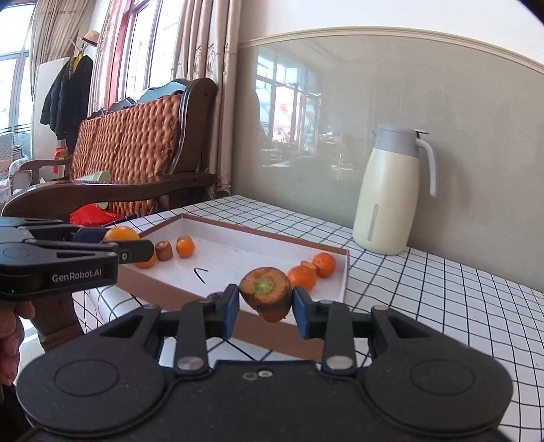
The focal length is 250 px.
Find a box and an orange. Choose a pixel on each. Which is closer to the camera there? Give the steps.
Box: pixel (227, 251), depth ≈ 45.9 cm
Orange: pixel (325, 263), depth ≈ 39.0 cm
Depths: 39.0 < 45.9
Closer to the camera: orange
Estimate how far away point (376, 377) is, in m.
0.049
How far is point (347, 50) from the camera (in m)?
0.537
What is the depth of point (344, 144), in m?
0.628
